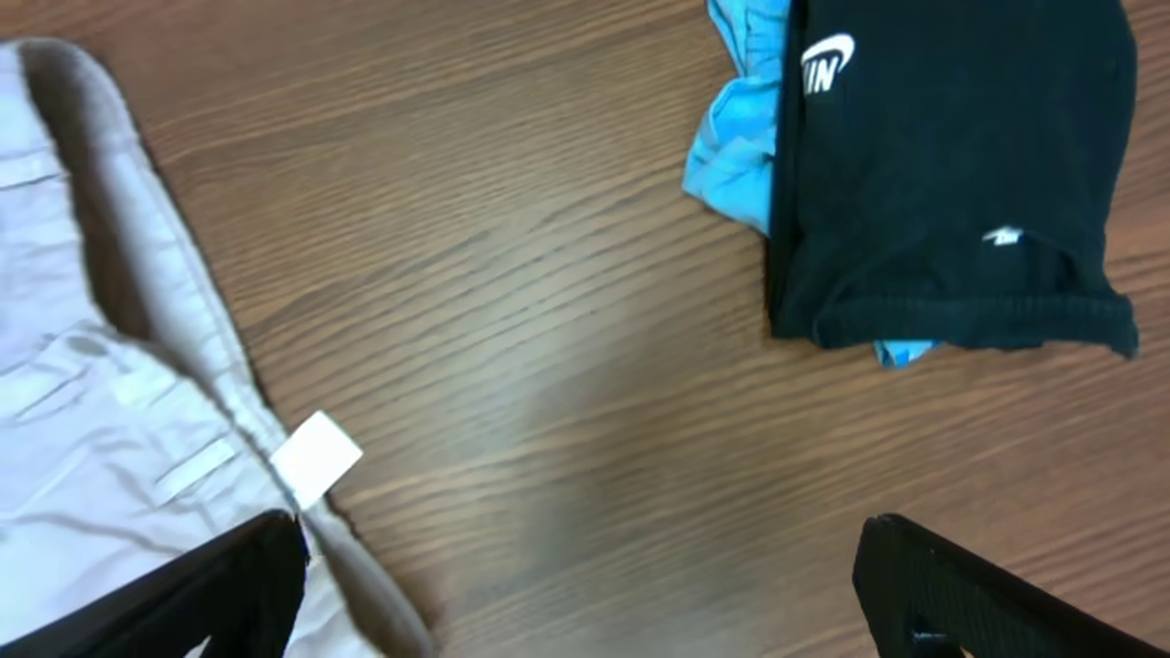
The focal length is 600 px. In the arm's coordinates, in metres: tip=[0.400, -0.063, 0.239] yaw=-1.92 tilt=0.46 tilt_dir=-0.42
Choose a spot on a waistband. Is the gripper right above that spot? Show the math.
Waistband: pixel (108, 366)
Where the gripper would land: (566, 399)
Gap right in the picture ≈ -0.243 m
Gap up in the picture ≈ 0.018 m
Picture right, in the arm's axes = (cos(yaw), sin(yaw)) = (cos(-1.92), sin(-1.92)) = (-0.342, -0.940)
Picture up, in the arm's axes = (-sin(yaw), cos(yaw)) = (0.940, -0.342)
Move = gap right * picture right + gap up * picture up = -0.243 * (-0.342, -0.940) + 0.018 * (0.940, -0.342) = (0.100, 0.222) m
New position = tip + move = (0.400, -0.063) + (0.100, 0.222) = (0.500, 0.159) m
Length of the move = sqrt(0.100^2 + 0.222^2) = 0.243 m
Lined up (within 0.02 m)? 0.243 >= 0.02, so no
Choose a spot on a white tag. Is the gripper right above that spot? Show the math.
White tag: pixel (320, 459)
Where the gripper would land: (566, 399)
Gap right in the picture ≈ -0.140 m
Gap up in the picture ≈ -0.035 m
Picture right, in the arm's axes = (cos(yaw), sin(yaw)) = (cos(-1.92), sin(-1.92)) = (-0.342, -0.940)
Picture up, in the arm's axes = (-sin(yaw), cos(yaw)) = (0.940, -0.342)
Move = gap right * picture right + gap up * picture up = -0.140 * (-0.342, -0.940) + (-0.035) * (0.940, -0.342) = (0.015, 0.144) m
New position = tip + move = (0.400, -0.063) + (0.015, 0.144) = (0.415, 0.081) m
Length of the move = sqrt(0.015^2 + 0.144^2) = 0.145 m
Lined up (within 0.02 m)? 0.145 >= 0.02, so no
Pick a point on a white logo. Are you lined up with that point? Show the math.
White logo: pixel (1002, 236)
Where the gripper would land: (566, 399)
Gap right in the picture ≈ 0.199 m
Gap up in the picture ≈ 0.083 m
Picture right, in the arm's axes = (cos(yaw), sin(yaw)) = (cos(-1.92), sin(-1.92)) = (-0.342, -0.940)
Picture up, in the arm's axes = (-sin(yaw), cos(yaw)) = (0.940, -0.342)
Move = gap right * picture right + gap up * picture up = 0.199 * (-0.342, -0.940) + 0.083 * (0.940, -0.342) = (0.010, -0.215) m
New position = tip + move = (0.400, -0.063) + (0.010, -0.215) = (0.410, -0.278) m
Length of the move = sqrt(0.010^2 + (-0.215)^2) = 0.215 m
Lined up (within 0.02 m)? 0.215 >= 0.02, so no
